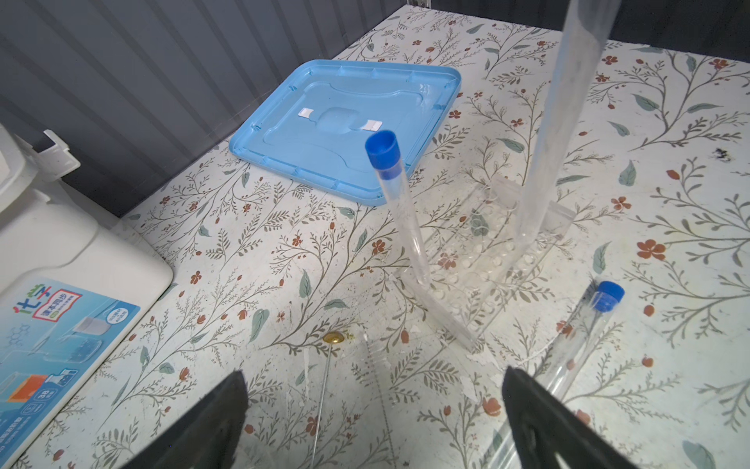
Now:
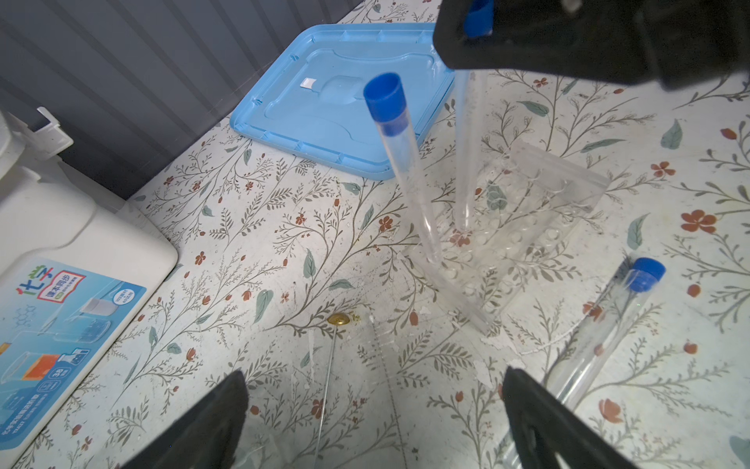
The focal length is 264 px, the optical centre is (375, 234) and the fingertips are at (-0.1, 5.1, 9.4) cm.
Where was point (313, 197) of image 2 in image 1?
[309, 220]
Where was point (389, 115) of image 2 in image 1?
[386, 164]
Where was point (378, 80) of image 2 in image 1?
[377, 136]
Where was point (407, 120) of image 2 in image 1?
[401, 166]
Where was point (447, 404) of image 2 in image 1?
[436, 418]
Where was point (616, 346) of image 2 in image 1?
[585, 361]
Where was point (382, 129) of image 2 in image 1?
[380, 174]
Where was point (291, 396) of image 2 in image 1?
[286, 414]
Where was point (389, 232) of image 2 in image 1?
[381, 255]
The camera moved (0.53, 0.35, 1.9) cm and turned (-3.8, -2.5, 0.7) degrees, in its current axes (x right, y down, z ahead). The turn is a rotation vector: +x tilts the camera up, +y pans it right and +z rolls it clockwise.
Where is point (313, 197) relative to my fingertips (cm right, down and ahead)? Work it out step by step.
In image 1: (309, 220)
Lens distortion: small
Without the rotation = (309, 220) rotated by (3.8, 2.5, -0.7) degrees = (321, 203)
Disparity in x = 321 − 313 = 8 px, too small to triangulate
Depth by eye ≈ 31.7 cm
Right of the camera ≈ -7.5 cm
Down from the camera ≈ -4.1 cm
From the fingertips = (right, down, depth) − fingertips = (-7.5, -4.1, 31.7) − (-0.1, 5.1, 9.4) = (-7.4, -9.2, 22.3) cm
Between the fingers? no
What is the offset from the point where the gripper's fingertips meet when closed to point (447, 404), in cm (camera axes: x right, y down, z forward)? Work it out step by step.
In image 1: (436, 418)
Lens distortion: small, but non-square pixels can throw off triangulation
Depth by eye ≈ 18.8 cm
Right of the camera ≈ 5.2 cm
Down from the camera ≈ 11.3 cm
From the fingertips = (right, down, depth) − fingertips = (5.2, 11.3, 18.8) − (-0.1, 5.1, 9.4) = (5.3, 6.2, 9.4) cm
Between the fingers? no
